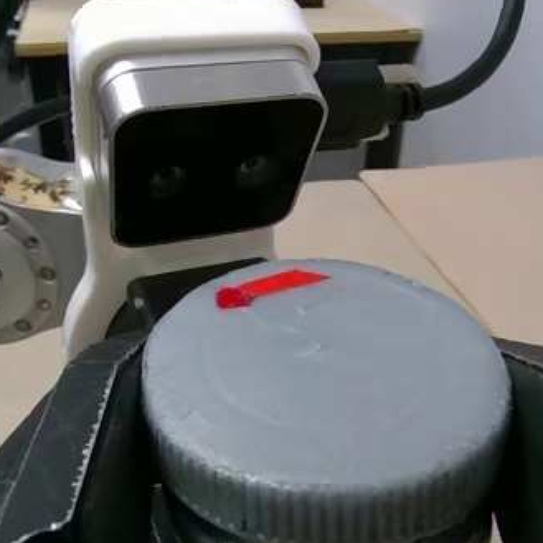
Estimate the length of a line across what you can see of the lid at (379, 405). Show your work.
Physical size ≈ 4.3 cm
Endpoints: (144, 405), (507, 405)
Size in pixels = 507 - 144 = 363 px
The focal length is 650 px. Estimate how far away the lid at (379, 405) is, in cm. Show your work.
Distance = focal length · physical size / size in pixels = 650 · 4.3 / 363 = 7.7 cm
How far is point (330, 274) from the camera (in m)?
0.103
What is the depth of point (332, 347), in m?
0.085
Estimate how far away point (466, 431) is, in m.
0.073
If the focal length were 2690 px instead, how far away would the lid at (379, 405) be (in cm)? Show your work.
Distance = focal length · physical size / size in pixels = 2690 · 4.3 / 363 = 31.9 cm
